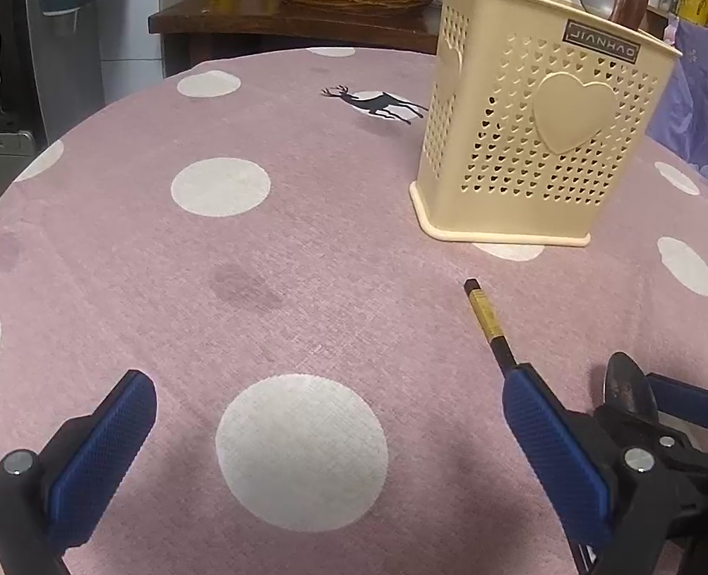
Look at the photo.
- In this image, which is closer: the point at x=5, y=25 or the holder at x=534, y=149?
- The holder at x=534, y=149.
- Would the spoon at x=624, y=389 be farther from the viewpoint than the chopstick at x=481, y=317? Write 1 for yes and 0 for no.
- 0
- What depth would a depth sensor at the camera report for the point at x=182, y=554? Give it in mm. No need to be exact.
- 127 mm.
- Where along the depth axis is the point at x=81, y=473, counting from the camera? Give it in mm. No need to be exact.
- 66 mm.
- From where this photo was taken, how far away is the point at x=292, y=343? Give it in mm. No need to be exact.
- 201 mm.
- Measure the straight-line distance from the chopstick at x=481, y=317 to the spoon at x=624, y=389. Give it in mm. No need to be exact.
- 86 mm.
